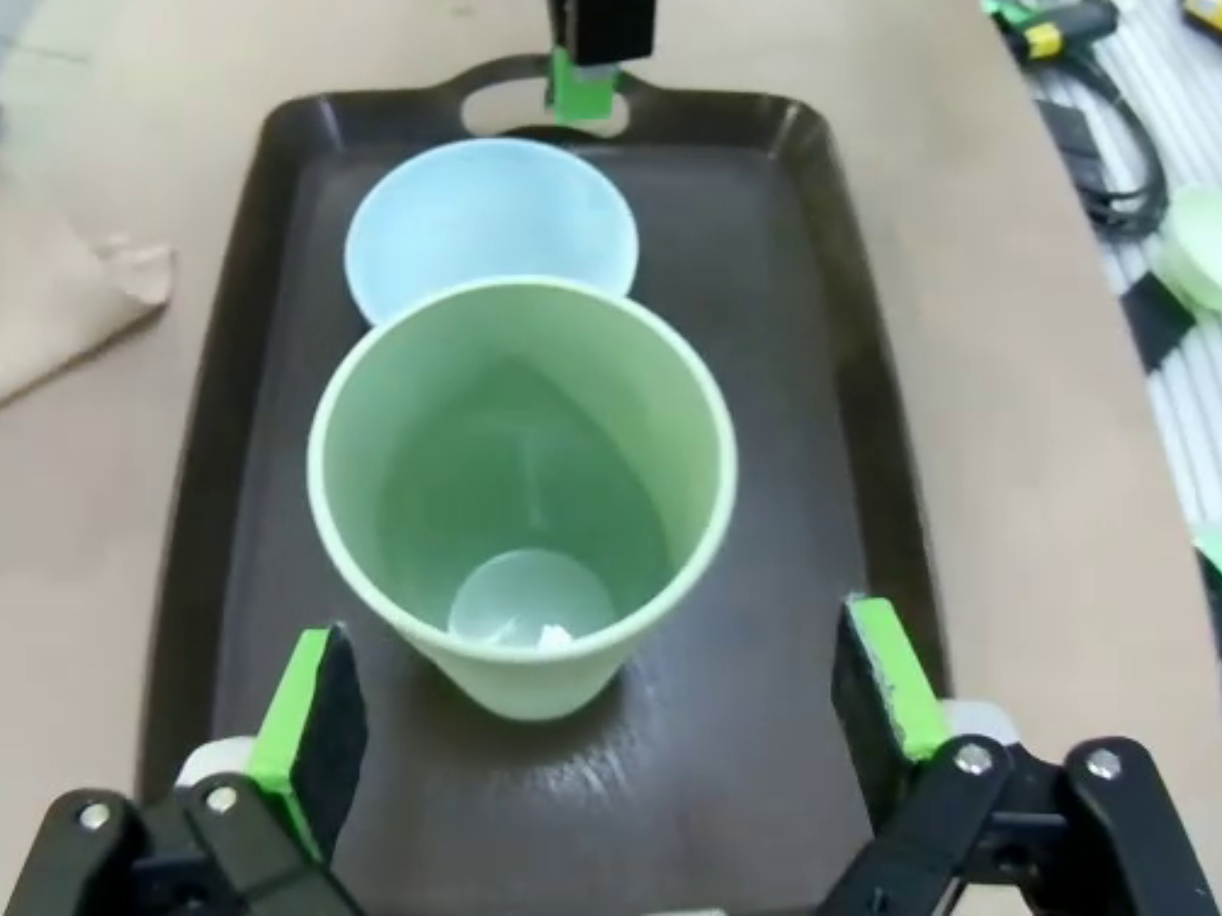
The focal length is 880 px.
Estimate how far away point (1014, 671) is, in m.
0.31
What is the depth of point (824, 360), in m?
0.38
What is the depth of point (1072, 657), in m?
0.31
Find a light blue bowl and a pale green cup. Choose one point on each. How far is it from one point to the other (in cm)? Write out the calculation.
Light blue bowl: at (477, 210), depth ≈ 35.7 cm
Pale green cup: at (525, 465), depth ≈ 27.3 cm
Gap in the image plane ≈ 9.5 cm
Depth gap = 35.7 - 27.3 = 8.4 cm
Total distance = √(gap in the image plane² + depth gap²) = √(9.5² + 8.4²) = 12.7 cm
